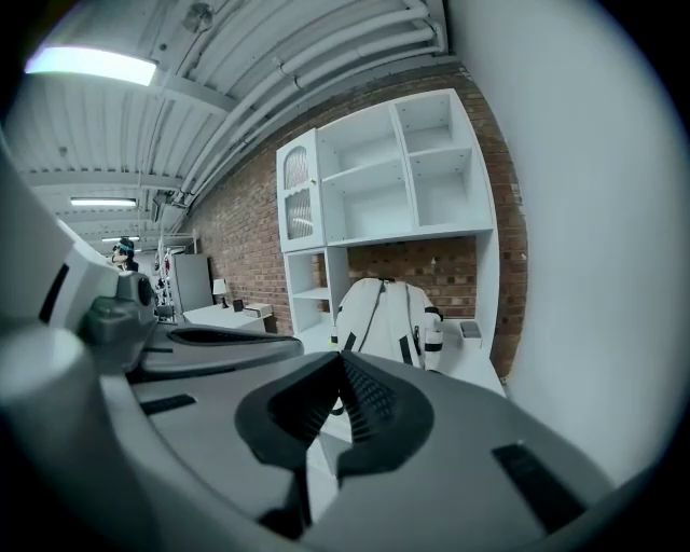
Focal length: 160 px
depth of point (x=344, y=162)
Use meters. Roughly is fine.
Around 0.91 m.
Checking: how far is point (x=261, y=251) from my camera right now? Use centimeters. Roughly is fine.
Looks like 150 cm.
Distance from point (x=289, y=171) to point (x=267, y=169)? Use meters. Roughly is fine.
My estimate is 0.80 m.
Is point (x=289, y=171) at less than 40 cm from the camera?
No.
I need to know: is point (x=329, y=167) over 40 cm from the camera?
Yes.
